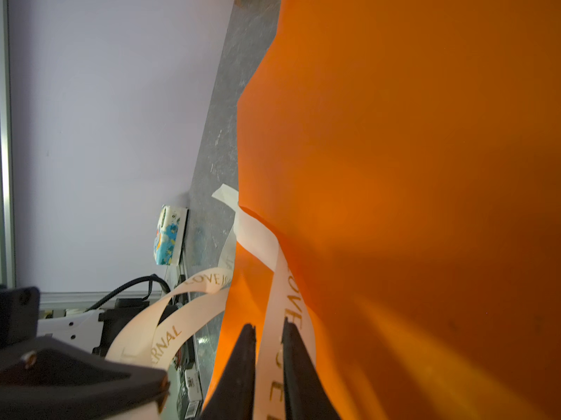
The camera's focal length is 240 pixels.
1. Q: distance between point 112,52 and point 11,325?
[A] 33 centimetres
[B] 55 centimetres
B
2. Which is farther from the spot the photo was taken from, point 19,92 or point 312,387?
[A] point 312,387
[B] point 19,92
B
3. Tell me the distance from the camera to point 13,379.
[A] 4 centimetres
[B] 6 centimetres
[C] 16 centimetres
[D] 10 centimetres
D
4. Estimate how far from the lens point 112,52 is.
[A] 91 centimetres
[B] 46 centimetres
[C] 23 centimetres
B
5. Find the distance between point 20,376 and the camera.
[A] 10 centimetres
[B] 15 centimetres
A
6. Say the depth of point 11,325.
[A] 16 centimetres
[B] 11 centimetres
B
